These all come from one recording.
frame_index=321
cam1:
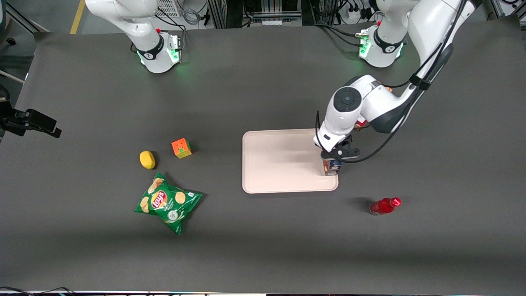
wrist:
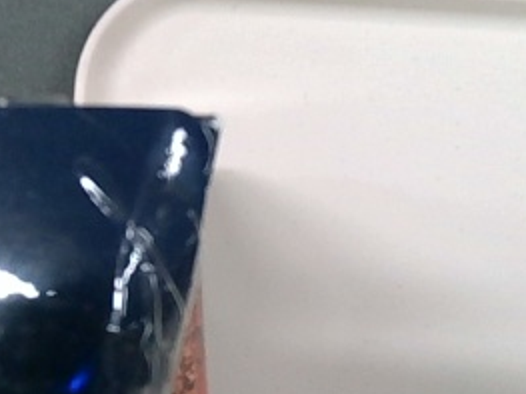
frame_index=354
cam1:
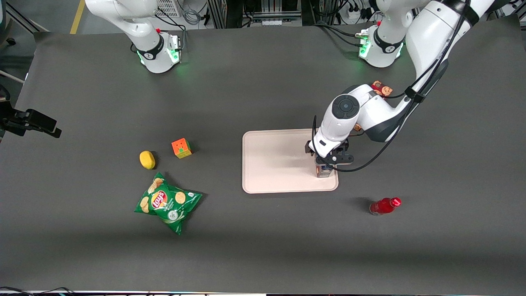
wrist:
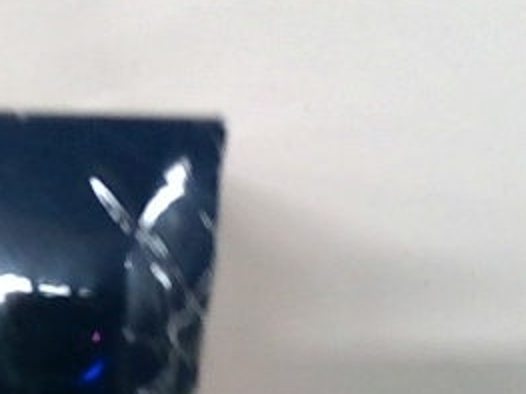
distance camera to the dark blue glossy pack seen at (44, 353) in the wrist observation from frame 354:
8.5 cm
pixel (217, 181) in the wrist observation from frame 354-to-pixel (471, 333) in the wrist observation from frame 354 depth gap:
11.7 cm
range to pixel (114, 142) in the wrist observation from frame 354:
8.9 cm
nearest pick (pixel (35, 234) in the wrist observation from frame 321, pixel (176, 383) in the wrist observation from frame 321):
pixel (35, 234) in the wrist observation from frame 321
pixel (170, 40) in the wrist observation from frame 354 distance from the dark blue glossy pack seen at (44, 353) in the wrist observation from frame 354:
12.6 cm
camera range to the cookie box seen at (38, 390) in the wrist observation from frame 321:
7.4 cm
